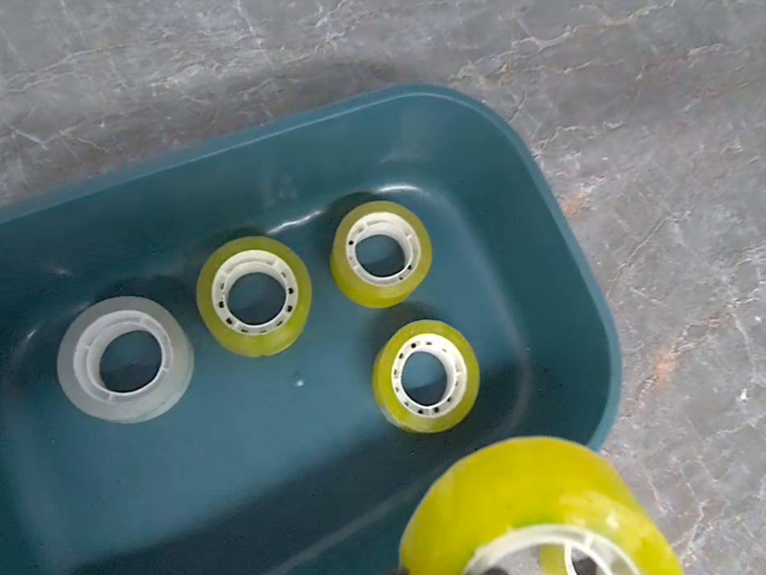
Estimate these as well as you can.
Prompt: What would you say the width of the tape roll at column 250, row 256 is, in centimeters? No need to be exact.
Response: Around 5 centimeters

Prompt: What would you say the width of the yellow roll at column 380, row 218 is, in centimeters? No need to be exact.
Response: Around 5 centimeters

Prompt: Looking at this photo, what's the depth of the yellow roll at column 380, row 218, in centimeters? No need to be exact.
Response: Around 26 centimeters

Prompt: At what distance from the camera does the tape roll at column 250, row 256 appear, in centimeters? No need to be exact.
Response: Around 24 centimeters

